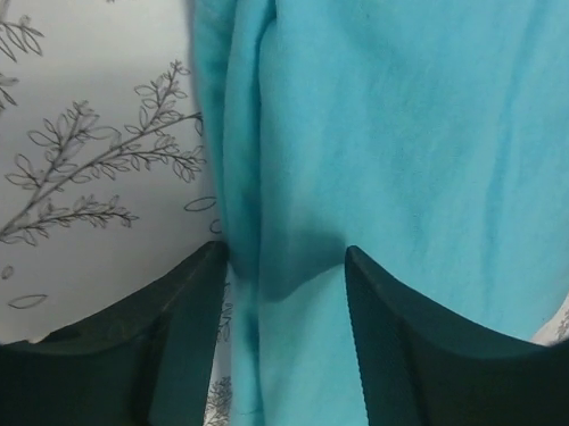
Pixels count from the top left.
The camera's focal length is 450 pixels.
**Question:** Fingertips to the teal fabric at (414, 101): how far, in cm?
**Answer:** Around 6.6 cm to the teal fabric at (414, 101).

